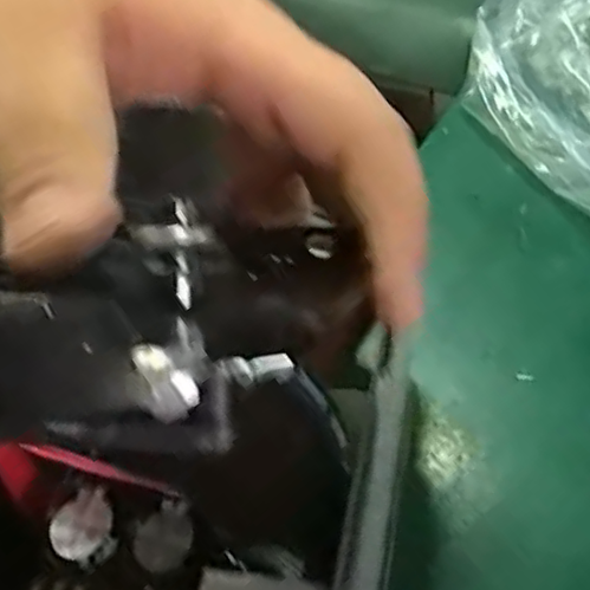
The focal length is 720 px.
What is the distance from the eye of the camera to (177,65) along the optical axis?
0.515 feet

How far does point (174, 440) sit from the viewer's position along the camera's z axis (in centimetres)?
12.7

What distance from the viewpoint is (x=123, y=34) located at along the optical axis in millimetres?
158

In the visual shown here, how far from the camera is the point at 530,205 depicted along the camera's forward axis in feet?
0.84

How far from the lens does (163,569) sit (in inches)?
6.43

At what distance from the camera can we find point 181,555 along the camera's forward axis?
16.3 centimetres

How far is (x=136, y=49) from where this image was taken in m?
0.16
